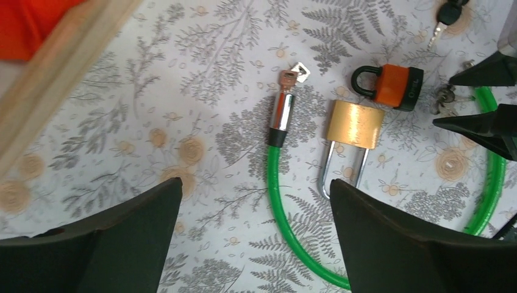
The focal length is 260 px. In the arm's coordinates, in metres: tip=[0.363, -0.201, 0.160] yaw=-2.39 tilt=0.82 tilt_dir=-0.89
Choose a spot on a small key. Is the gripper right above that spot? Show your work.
Small key: at (449, 12)
Spot straight below the gripper: (248, 158)
Offset right in the image ~ 0.222 m
Offset up in the image ~ 0.162 m
Image right, in the arm's axes = (cos(yaw), sin(yaw)) = (cos(-2.39), sin(-2.39)) = (-0.731, -0.683)
Image up, in the arm's axes = (-sin(yaw), cos(yaw)) = (0.683, -0.731)
Move = offset right * image right + offset up * image up = 0.222 * (-0.731, -0.683) + 0.162 * (0.683, -0.731) = (-0.052, -0.270) m
Goal = tip + move = (0.363, -0.201) + (-0.052, -0.270) = (0.311, -0.471) m
Length of the move = sqrt((-0.052)**2 + (-0.270)**2) = 0.275 m
Lined up (within 0.02 m)? 0.275 >= 0.02, so no
